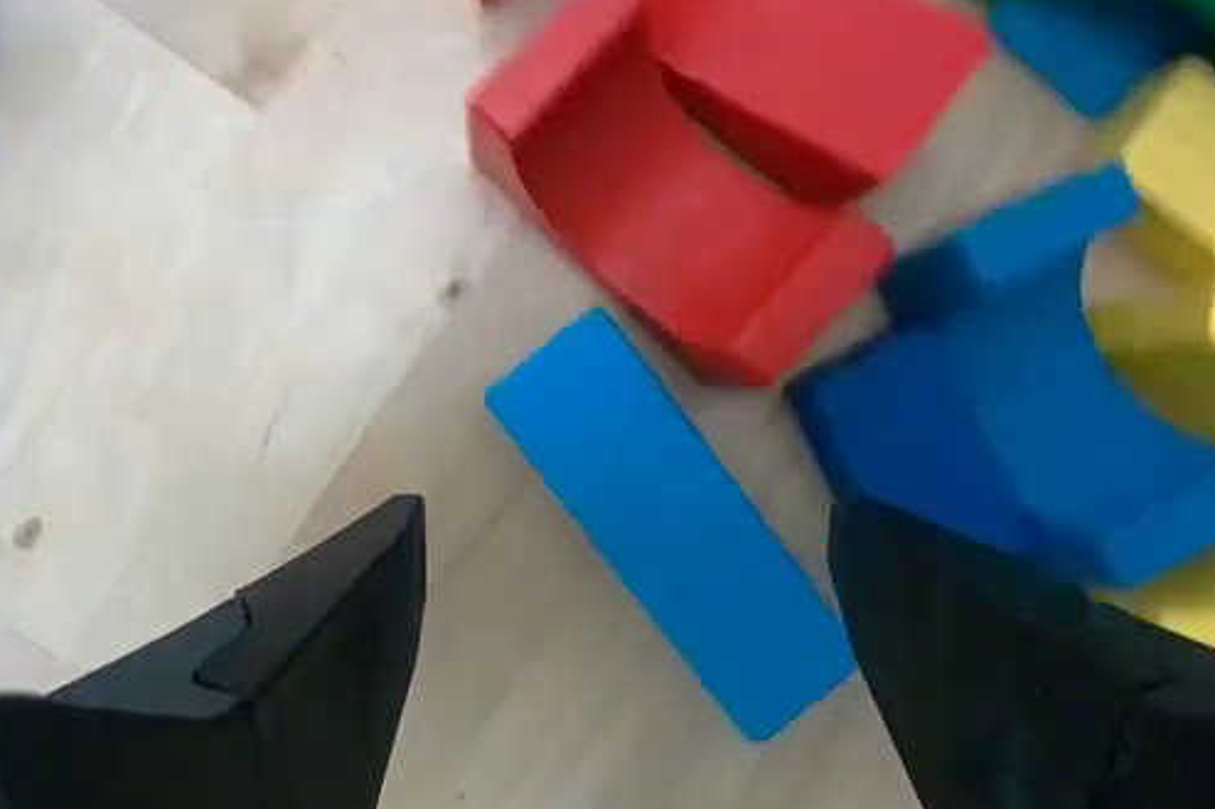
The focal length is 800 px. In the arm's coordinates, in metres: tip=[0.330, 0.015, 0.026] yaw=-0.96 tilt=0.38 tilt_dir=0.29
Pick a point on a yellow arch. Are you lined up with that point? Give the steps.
Yellow arch: at (1208, 325)
Where the gripper would land: (602, 526)
Gap right in the picture ≈ 0.091 m
Gap up in the picture ≈ 0.030 m
Picture right, in the arm's axes = (cos(yaw), sin(yaw)) = (cos(-0.96), sin(-0.96)) = (0.574, -0.819)
Picture up, in the arm's axes = (-sin(yaw), cos(yaw)) = (0.819, 0.574)
Move = gap right × picture right + gap up × picture up = 0.091 × (0.574, -0.819) + 0.030 × (0.819, 0.574) = (0.077, -0.057) m
New position = tip + move = (0.330, 0.015) + (0.077, -0.057) = (0.407, -0.042) m
Distance to move = √(0.077² + (-0.057)²) = 0.096 m
Lined up (within 0.02 m)? 0.096 ≥ 0.02, so no
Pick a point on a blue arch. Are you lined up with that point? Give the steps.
Blue arch: at (1026, 434)
Where the gripper would land: (602, 526)
Gap right in the picture ≈ 0.072 m
Gap up in the picture ≈ 0.014 m
Picture right, in the arm's axes = (cos(yaw), sin(yaw)) = (cos(-0.96), sin(-0.96)) = (0.574, -0.819)
Picture up, in the arm's axes = (-sin(yaw), cos(yaw)) = (0.819, 0.574)
Move = gap right × picture right + gap up × picture up = 0.072 × (0.574, -0.819) + 0.014 × (0.819, 0.574) = (0.053, -0.051) m
New position = tip + move = (0.330, 0.015) + (0.053, -0.051) = (0.383, -0.036) m
Distance to move = √(0.053² + (-0.051)²) = 0.074 m
Lined up (within 0.02 m)? 0.074 ≥ 0.02, so no
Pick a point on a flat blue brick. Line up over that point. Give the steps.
Flat blue brick: at (675, 524)
Where the gripper would land: (602, 526)
Gap right in the picture ≈ 0.011 m
Gap up in the picture ≈ 0.001 m
Picture right, in the arm's axes = (cos(yaw), sin(yaw)) = (cos(-0.96), sin(-0.96)) = (0.574, -0.819)
Picture up, in the arm's axes = (-sin(yaw), cos(yaw)) = (0.819, 0.574)
Move = gap right × picture right + gap up × picture up = 0.011 × (0.574, -0.819) + 0.001 × (0.819, 0.574) = (0.007, -0.008) m
New position = tip + move = (0.330, 0.015) + (0.007, -0.008) = (0.337, 0.007) m
Distance to move = √(0.007² + (-0.008)²) = 0.011 m
Already lined up (within 0.02 m)? 0.011 < 0.02, so yes
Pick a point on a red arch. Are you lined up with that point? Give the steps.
Red arch: at (721, 170)
Where the gripper would land: (602, 526)
Gap right in the picture ≈ 0.019 m
Gap up in the picture ≈ 0.057 m
Picture right, in the arm's axes = (cos(yaw), sin(yaw)) = (cos(-0.96), sin(-0.96)) = (0.574, -0.819)
Picture up, in the arm's axes = (-sin(yaw), cos(yaw)) = (0.819, 0.574)
Move = gap right × picture right + gap up × picture up = 0.019 × (0.574, -0.819) + 0.057 × (0.819, 0.574) = (0.058, 0.017) m
New position = tip + move = (0.330, 0.015) + (0.058, 0.017) = (0.388, 0.032) m
Distance to move = √(0.058² + 0.017²) = 0.060 m
Lined up (within 0.02 m)? 0.060 ≥ 0.02, so no
